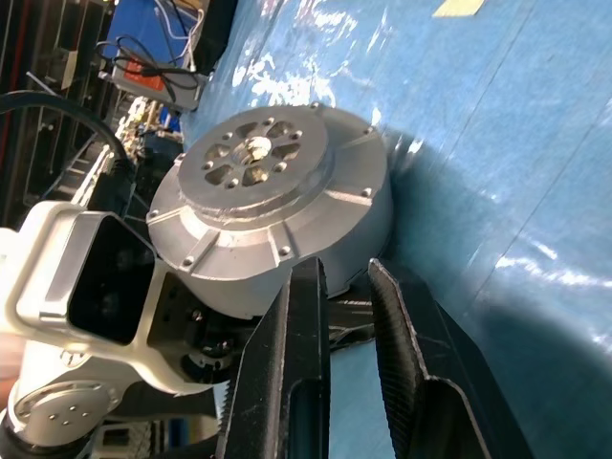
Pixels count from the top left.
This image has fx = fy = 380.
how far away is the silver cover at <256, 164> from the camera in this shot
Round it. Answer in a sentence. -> The depth is 5 in.
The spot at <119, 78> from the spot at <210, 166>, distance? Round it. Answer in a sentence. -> I'd say 25 in.
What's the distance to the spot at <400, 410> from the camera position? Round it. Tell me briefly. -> 3 in.
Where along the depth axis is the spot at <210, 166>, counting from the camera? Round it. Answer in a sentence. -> That's 6 in.
